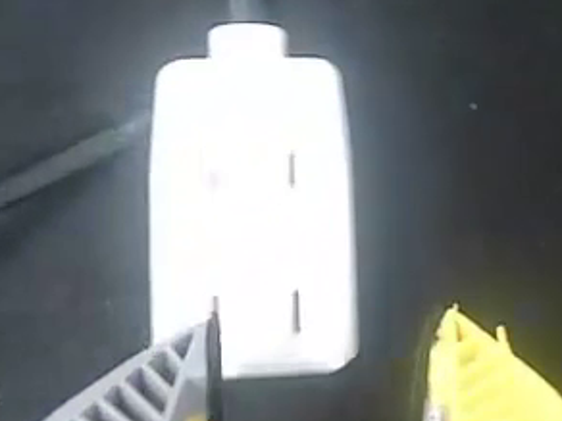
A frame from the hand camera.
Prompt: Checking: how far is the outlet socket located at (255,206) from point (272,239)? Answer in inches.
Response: About 0.2 inches

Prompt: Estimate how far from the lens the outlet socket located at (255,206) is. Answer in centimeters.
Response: About 13.8 centimeters

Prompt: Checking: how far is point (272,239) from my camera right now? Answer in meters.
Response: About 0.137 meters

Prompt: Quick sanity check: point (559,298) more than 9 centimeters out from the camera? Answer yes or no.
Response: Yes

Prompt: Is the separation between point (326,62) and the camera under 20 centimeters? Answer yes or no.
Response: Yes

